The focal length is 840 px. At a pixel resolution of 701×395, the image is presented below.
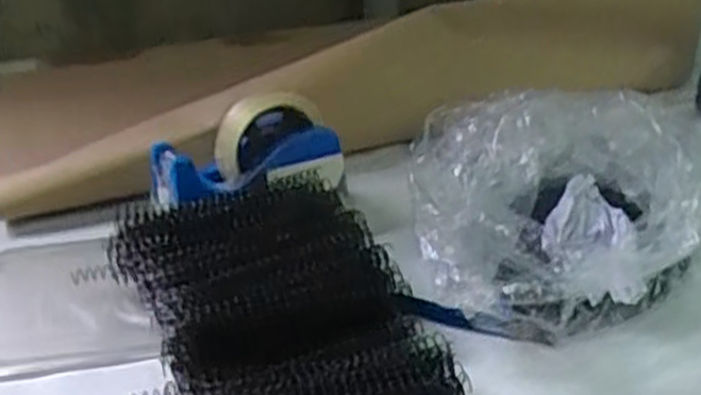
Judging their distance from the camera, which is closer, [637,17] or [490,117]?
[490,117]

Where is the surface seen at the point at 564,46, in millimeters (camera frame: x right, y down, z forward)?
(252, -178, 981)

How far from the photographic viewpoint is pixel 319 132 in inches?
27.28

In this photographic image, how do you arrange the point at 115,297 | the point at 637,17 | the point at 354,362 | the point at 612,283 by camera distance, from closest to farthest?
the point at 354,362, the point at 612,283, the point at 115,297, the point at 637,17

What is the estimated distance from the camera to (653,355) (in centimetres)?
54.7

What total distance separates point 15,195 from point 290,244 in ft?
1.096

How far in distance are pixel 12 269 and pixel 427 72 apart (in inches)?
18.67

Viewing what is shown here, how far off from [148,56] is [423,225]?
0.687 meters

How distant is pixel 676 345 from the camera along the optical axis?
555mm

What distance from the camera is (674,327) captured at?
0.574 meters

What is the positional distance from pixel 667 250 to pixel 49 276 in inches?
17.91

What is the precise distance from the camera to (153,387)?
51.0cm

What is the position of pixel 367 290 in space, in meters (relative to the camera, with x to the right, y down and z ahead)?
(0.012, 0.063, 0.567)

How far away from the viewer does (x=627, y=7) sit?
0.958 m

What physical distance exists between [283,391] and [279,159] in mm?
244

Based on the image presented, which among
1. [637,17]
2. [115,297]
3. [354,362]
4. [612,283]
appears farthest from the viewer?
[637,17]

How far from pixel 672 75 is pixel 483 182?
19.50 inches

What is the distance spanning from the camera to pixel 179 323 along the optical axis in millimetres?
524

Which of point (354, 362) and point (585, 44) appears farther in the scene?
point (585, 44)

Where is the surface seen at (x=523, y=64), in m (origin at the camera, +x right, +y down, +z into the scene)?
(0.207, -0.159, 0.995)

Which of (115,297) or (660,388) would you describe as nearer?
(660,388)

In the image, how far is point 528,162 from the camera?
589 mm

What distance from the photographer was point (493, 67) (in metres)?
0.974
